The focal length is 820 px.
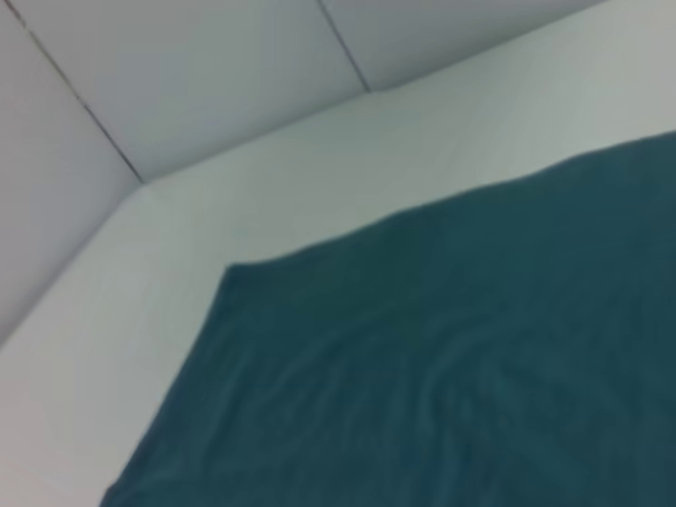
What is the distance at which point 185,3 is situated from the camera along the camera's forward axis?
3.140 feet

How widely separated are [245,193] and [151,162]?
0.274 metres

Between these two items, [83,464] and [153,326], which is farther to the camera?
[153,326]

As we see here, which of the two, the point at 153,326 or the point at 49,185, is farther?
the point at 49,185

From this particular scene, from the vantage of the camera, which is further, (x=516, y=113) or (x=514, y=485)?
(x=516, y=113)

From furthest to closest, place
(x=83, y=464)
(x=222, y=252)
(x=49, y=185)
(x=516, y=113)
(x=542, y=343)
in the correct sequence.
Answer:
(x=49, y=185) > (x=222, y=252) > (x=516, y=113) > (x=83, y=464) > (x=542, y=343)

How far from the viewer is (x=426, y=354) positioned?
504mm

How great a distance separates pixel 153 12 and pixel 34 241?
0.311 m

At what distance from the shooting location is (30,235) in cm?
101.1

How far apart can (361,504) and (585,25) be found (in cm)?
54.2

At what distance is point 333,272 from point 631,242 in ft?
0.793

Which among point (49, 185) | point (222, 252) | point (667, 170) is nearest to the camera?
point (667, 170)

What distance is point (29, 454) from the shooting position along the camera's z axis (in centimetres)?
68.6

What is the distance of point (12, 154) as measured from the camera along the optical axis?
3.312 feet

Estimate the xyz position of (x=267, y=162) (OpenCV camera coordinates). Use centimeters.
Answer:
(-8.2, -10.6, 95.3)

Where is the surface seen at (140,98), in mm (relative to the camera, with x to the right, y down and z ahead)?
(-253, -199, 1064)

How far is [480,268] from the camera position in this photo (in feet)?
1.793

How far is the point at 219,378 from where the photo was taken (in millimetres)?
616

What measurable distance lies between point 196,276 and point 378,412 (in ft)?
1.181

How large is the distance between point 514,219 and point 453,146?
6.68 inches

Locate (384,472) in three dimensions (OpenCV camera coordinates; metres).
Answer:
(0.025, 0.117, 0.443)

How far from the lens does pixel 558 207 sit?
555 millimetres

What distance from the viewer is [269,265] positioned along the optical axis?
28.56 inches
